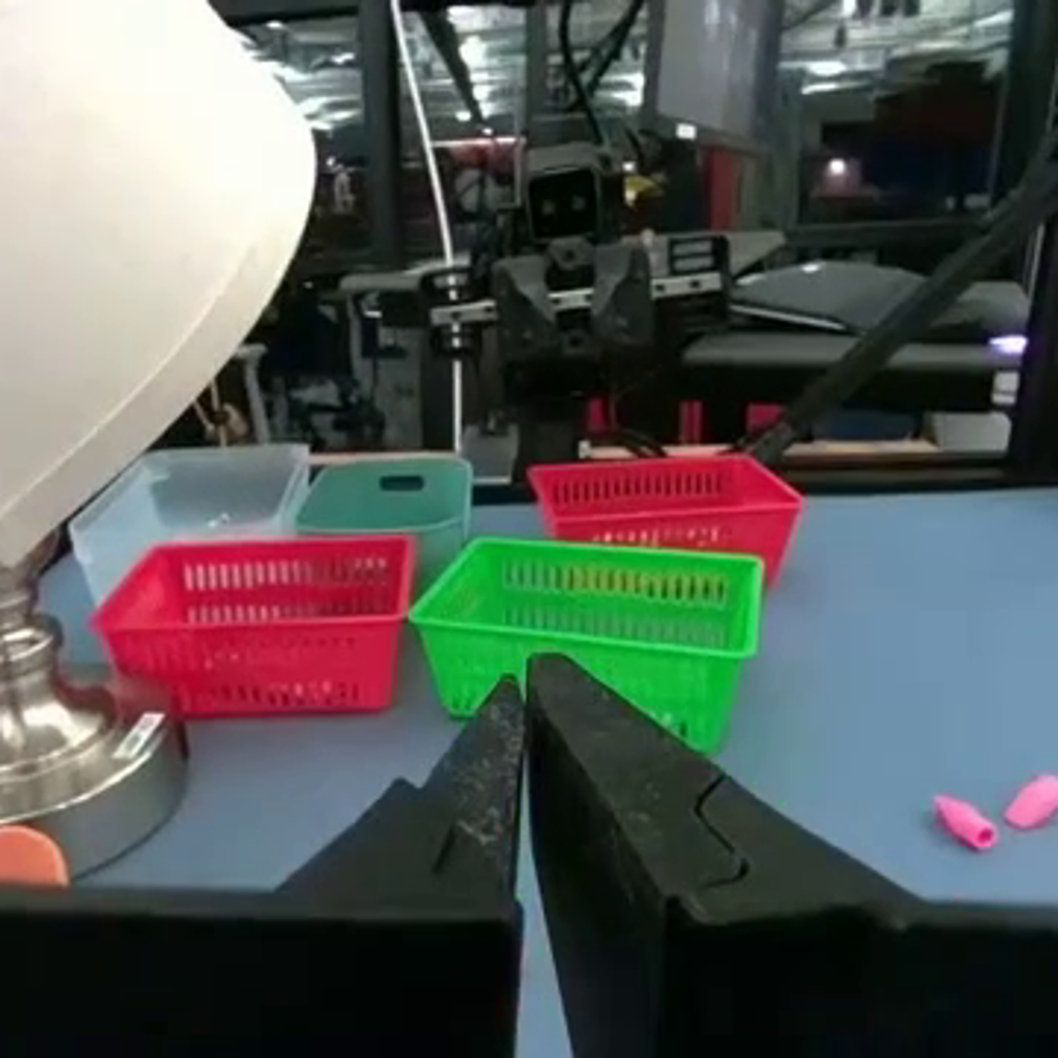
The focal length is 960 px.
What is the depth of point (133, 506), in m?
0.676
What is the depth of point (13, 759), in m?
0.365
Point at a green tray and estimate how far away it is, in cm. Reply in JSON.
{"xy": [648, 612], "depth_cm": 50.0}
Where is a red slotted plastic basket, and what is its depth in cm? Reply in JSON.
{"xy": [221, 598], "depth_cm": 54.8}
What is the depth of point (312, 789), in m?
0.402
